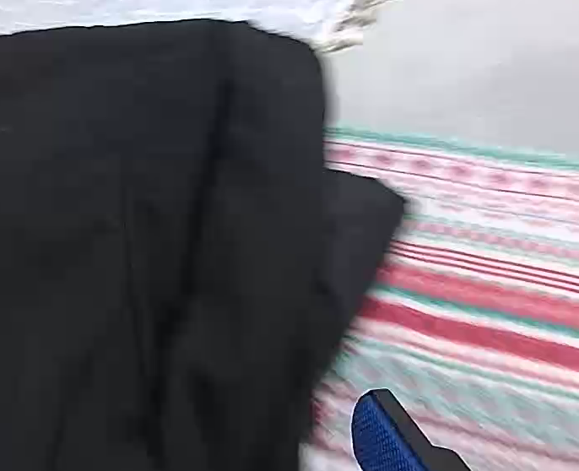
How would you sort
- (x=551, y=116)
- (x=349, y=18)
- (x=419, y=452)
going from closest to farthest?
(x=419, y=452) < (x=551, y=116) < (x=349, y=18)

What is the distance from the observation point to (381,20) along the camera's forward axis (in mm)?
490

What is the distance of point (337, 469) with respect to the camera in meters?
0.257

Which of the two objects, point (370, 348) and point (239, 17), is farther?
point (239, 17)

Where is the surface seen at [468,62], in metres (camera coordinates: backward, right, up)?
(-0.428, 0.165, 0.149)

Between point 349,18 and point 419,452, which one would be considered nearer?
point 419,452

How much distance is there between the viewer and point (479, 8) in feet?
1.599

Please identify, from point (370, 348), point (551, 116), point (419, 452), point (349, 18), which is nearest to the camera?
point (419, 452)

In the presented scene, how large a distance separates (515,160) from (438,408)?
0.626ft

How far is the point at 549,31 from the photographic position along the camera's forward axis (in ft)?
1.461

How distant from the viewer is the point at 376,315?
12.33 inches

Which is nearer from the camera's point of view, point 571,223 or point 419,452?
point 419,452

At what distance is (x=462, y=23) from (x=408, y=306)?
0.313 m

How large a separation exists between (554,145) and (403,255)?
0.154m

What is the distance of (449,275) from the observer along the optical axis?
320 mm

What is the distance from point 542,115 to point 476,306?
179mm

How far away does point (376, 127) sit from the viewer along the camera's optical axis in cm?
39.3

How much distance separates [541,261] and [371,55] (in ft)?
0.792

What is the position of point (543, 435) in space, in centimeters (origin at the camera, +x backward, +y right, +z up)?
(-24.5, 14.4, -10.3)

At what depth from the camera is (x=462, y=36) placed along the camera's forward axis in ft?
1.500

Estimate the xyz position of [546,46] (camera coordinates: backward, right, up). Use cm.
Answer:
(-43.1, 25.4, 17.4)

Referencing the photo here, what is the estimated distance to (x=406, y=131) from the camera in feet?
1.263

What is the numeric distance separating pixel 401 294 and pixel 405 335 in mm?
28
